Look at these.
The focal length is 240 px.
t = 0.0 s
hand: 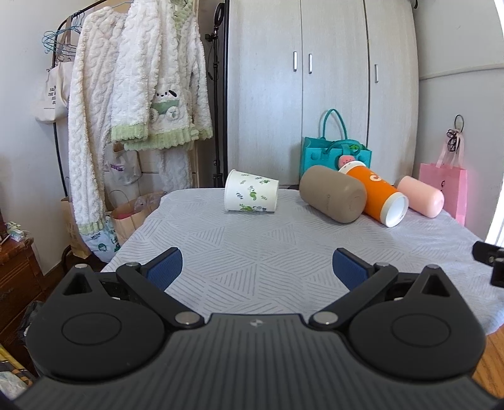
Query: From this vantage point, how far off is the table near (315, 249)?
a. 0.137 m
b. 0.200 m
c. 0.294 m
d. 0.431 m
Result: c
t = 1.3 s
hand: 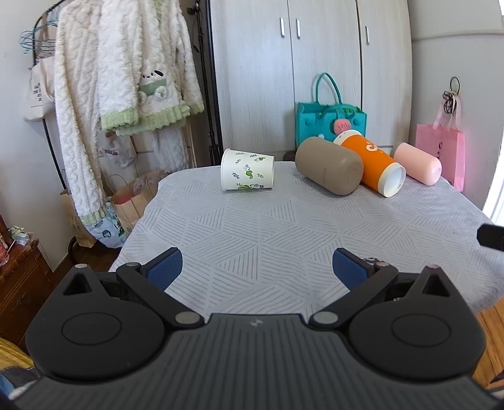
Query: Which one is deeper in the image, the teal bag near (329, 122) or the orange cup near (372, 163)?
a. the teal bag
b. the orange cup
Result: a
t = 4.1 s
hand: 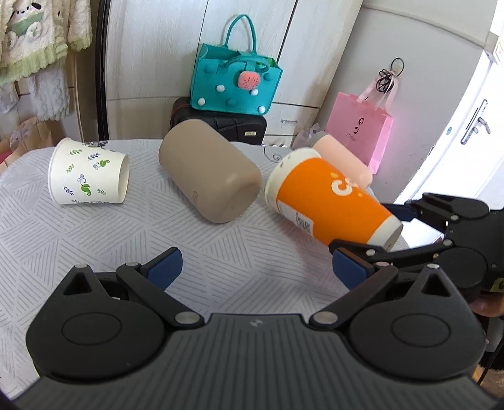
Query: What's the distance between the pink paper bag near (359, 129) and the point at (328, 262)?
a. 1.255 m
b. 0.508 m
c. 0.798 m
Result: c
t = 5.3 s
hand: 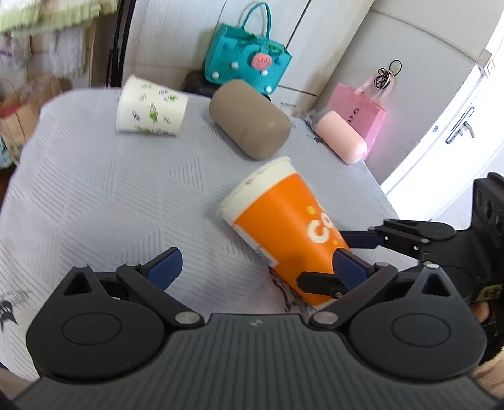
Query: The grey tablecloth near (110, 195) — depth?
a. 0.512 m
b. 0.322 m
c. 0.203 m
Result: c
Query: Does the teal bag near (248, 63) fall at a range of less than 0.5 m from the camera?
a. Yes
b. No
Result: b
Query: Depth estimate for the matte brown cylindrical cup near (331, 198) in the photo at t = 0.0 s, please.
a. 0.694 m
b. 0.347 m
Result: b
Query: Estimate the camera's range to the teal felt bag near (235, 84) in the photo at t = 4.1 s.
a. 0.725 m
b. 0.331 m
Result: a
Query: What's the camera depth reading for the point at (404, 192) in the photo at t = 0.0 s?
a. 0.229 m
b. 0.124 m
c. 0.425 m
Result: c
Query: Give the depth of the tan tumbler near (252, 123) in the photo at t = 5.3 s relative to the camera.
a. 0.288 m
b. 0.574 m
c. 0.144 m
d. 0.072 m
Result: a
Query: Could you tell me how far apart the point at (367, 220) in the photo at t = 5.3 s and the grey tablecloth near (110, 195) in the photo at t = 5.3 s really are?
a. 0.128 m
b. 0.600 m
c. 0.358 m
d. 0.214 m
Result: c
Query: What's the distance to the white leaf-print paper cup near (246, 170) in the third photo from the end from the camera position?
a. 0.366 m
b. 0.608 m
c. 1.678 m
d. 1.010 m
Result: a
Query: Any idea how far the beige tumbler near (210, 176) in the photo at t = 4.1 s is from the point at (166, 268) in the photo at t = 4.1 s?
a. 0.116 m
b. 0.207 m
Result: a
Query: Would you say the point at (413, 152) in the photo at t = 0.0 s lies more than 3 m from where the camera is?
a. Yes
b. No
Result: b
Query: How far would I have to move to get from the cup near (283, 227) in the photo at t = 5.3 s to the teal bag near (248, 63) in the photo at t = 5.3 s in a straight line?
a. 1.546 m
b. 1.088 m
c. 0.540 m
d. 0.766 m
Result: d
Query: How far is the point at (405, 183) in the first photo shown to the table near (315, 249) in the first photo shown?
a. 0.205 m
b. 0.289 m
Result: b
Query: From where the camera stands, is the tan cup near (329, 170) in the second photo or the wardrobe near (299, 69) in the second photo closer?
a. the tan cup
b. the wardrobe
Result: a
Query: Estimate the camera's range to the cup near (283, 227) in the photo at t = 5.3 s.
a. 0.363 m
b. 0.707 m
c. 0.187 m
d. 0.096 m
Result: c
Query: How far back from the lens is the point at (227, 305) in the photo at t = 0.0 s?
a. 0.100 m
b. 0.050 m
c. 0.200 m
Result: c
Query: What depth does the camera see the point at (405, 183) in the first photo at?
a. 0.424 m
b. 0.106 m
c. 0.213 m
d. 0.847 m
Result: a
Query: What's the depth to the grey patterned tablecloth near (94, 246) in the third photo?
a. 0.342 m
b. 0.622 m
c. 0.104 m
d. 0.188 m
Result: d
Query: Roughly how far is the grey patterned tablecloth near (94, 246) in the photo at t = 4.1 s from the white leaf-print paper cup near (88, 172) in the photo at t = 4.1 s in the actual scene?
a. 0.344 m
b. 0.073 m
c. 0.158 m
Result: b
